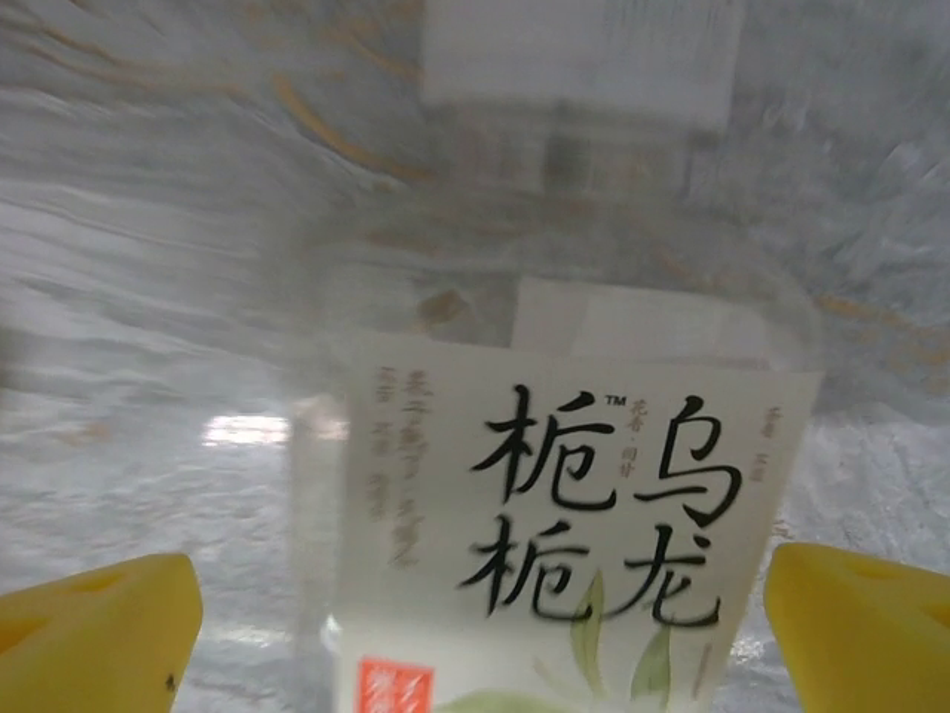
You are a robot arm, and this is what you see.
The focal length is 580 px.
The white cap at <579, 60> within 200 mm of the fingers' ends? (Y/N)
Answer:
Y
To center the gripper on the label at <579, 490>, go left or right?
Answer:
right
Quick one: depth of the label at <579, 490>? In mm, please. Roughly is fine.
Answer:
70
Does the robot need to move its hand up or down, as its camera sees things, to point at the label at <579, 490>?
Answer:
up
